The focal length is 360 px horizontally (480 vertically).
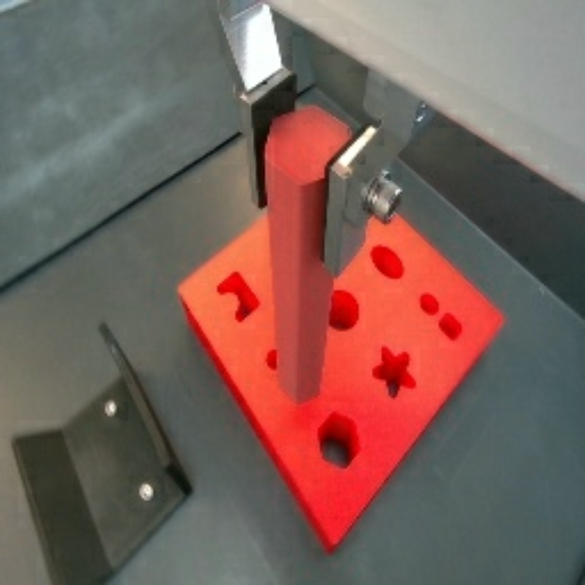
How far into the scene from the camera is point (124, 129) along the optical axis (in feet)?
1.53

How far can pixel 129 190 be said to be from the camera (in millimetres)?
471

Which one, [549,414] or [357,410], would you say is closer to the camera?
[357,410]

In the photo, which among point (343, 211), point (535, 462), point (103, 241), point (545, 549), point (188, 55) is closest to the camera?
point (343, 211)

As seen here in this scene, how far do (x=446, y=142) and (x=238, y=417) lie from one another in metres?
0.35

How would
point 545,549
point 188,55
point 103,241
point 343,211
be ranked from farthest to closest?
1. point 188,55
2. point 103,241
3. point 545,549
4. point 343,211

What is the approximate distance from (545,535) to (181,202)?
1.550ft

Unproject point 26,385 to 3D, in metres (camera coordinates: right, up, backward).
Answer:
(-0.269, -0.072, -0.366)

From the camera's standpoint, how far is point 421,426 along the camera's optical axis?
0.967 feet

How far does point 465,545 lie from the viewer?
0.30m

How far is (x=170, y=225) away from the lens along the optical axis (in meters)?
0.46

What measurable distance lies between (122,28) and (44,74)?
0.10 metres

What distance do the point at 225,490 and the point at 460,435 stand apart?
0.23 meters

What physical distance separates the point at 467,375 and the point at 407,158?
247 mm

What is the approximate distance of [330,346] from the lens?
32.8 cm

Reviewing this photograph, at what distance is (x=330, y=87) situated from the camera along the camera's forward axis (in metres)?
0.57

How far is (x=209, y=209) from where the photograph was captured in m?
0.47

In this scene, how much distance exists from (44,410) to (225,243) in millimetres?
233

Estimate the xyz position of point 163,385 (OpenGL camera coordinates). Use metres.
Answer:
(-0.126, -0.072, -0.365)

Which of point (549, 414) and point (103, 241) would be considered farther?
point (103, 241)

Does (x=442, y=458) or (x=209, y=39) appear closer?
(x=442, y=458)

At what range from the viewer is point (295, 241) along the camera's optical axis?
0.14m

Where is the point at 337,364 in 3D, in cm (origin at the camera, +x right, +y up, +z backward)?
(4.6, -4.9, -32.0)
